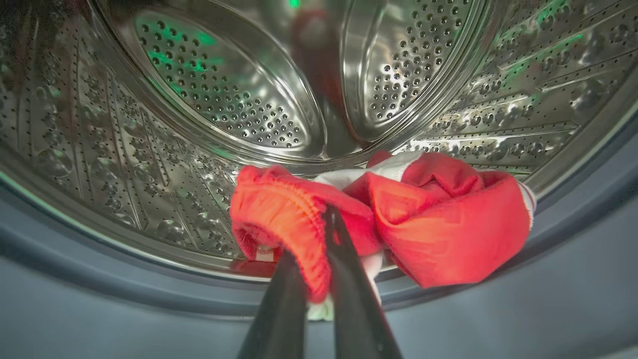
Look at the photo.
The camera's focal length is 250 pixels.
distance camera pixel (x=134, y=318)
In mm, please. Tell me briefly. The scene depth at pixel (x=134, y=318) is 141 mm.
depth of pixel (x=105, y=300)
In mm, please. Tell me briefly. The photo places pixel (x=105, y=300) at a depth of 135 mm.
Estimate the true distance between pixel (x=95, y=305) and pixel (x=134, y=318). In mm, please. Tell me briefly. Pixel (x=95, y=305) and pixel (x=134, y=318) sit about 23 mm from each other.
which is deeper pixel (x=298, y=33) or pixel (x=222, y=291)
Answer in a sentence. Comparing pixel (x=222, y=291) and pixel (x=298, y=33), the more distant object is pixel (x=298, y=33).
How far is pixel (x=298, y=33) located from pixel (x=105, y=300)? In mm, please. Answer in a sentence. The actual distance between pixel (x=298, y=33) and pixel (x=105, y=300) is close to 325 mm.
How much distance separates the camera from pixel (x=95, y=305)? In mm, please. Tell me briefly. The range from the camera to pixel (x=95, y=305) is 129 mm.
